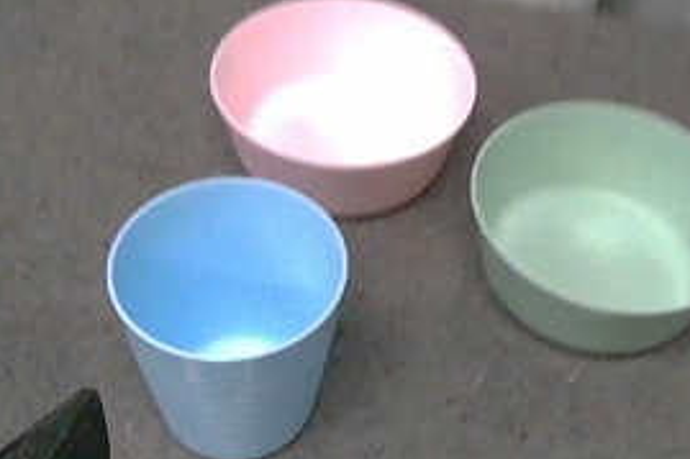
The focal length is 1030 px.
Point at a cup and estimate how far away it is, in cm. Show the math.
Location: (229, 265)
Opposite edges: (183, 446), (250, 177)
Apparent size = sqrt((250 - 183)**2 + (446 - 177)**2) = 277 px
Physical size ~ 9.6 cm
Depth = focal length * physical size / apparent size = 1030 * 9.6 / 277 = 35.7 cm
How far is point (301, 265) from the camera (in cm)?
36.7
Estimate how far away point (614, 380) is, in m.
0.412
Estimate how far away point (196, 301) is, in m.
0.375
